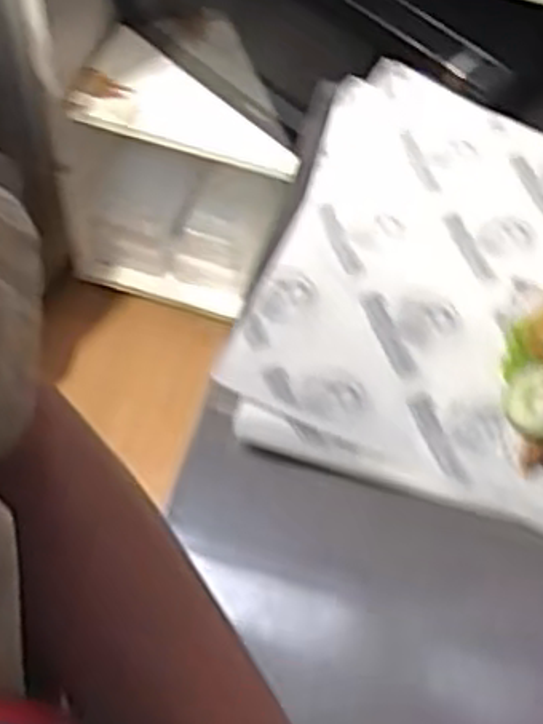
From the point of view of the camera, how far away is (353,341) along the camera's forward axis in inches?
25.83

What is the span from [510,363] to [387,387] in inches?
3.30

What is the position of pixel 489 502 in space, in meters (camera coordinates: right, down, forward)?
(0.127, 0.080, 0.599)

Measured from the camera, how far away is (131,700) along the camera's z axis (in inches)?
16.02

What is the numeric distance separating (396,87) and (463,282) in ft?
0.56

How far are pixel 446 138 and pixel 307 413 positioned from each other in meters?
0.26

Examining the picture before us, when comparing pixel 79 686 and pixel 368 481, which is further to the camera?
pixel 368 481

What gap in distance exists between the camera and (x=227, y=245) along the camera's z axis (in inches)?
57.84

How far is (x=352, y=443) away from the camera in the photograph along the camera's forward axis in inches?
24.23

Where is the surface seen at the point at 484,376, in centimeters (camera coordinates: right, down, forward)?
(13.7, 0.8, 64.7)

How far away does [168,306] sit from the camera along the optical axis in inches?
64.27

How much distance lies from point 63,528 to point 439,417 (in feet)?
1.00

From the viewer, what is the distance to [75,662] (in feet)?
1.33

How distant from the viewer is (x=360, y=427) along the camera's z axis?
62.4cm

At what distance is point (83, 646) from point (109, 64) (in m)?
1.01

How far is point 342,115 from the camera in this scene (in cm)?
74.8

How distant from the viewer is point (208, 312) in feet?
5.16

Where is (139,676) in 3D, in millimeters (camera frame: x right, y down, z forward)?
(-49, 117, 402)

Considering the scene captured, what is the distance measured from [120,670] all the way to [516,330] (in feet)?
1.19
